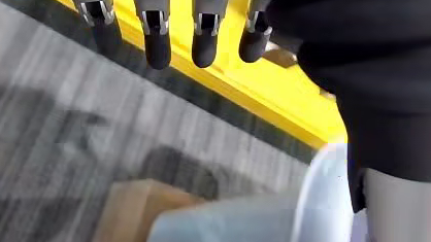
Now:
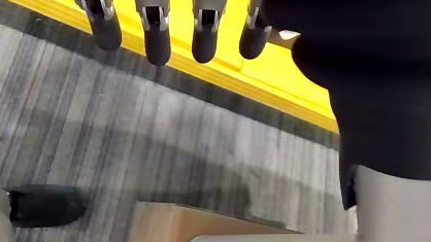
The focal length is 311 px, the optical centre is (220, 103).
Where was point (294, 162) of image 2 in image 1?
[261, 165]
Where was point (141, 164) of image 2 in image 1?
[121, 149]
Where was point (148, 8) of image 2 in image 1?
on the gripper
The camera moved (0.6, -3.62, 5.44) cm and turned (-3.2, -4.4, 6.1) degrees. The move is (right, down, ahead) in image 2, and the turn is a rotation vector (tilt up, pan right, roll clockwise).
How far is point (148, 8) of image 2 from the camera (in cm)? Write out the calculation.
Same point in image 1: it moves with the camera, so can't triangulate
Depth by eye ≈ 15.2 cm
